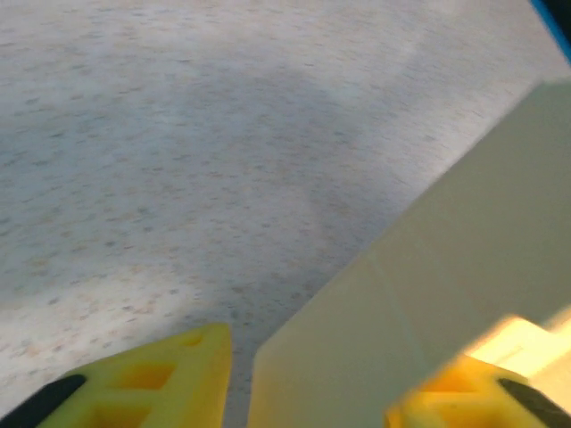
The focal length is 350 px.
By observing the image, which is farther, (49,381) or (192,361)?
(49,381)

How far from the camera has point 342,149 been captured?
29.2 cm

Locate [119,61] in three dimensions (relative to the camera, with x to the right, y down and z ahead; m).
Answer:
(-0.113, -0.103, 0.235)

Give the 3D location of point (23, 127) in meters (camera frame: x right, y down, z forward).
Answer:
(-0.151, -0.050, 0.198)

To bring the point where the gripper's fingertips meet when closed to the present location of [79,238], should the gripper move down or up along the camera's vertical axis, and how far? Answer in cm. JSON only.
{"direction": "up", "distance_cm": 2.0}

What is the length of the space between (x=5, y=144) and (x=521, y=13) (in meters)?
0.68

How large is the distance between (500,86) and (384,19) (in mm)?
179

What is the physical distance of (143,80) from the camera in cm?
23.8

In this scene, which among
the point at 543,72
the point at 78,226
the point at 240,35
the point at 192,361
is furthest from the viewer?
the point at 543,72

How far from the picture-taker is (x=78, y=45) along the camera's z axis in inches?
8.94

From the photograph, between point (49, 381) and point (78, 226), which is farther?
point (78, 226)

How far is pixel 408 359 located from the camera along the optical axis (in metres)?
0.07

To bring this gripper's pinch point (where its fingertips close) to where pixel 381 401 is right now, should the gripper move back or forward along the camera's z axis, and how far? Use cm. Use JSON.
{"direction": "back", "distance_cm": 2.7}

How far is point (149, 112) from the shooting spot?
0.23 meters

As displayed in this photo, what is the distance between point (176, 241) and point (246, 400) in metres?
0.10

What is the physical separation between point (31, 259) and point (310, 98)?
0.23 metres

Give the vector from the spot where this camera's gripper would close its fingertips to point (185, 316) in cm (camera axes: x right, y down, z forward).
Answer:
(-6.0, 2.6, 10.9)

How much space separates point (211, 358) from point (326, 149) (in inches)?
9.18

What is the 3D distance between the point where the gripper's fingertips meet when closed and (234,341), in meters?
0.13

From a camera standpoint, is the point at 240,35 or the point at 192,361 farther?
the point at 240,35

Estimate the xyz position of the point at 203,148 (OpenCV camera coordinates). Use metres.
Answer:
(-0.056, -0.045, 0.240)

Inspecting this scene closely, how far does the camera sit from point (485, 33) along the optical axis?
1.520 ft

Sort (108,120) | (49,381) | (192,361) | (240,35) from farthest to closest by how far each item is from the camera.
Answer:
(240,35)
(108,120)
(49,381)
(192,361)

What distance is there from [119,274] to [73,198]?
51 millimetres

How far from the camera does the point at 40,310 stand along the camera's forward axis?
0.573 ft

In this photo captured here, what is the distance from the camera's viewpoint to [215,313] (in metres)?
0.21

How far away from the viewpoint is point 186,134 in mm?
238
